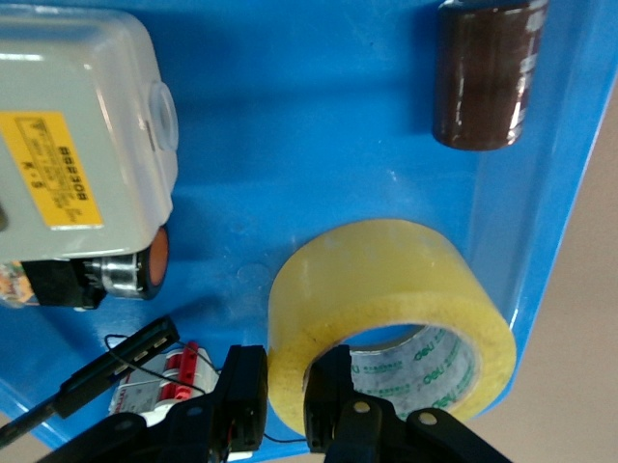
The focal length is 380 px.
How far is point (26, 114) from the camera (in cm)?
8.1
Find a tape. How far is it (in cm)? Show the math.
Location: (386, 313)
Opposite edges: (269, 331), (499, 313)
Apparent span = √((499 − 269)² + (331 − 313)²) = 231 px
Real span ≈ 9.1 cm
Depth = focal length × real span ÷ apparent span = 380 × 9.1 ÷ 231 = 15.0 cm
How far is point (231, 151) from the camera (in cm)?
14.4
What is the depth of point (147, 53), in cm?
10.7
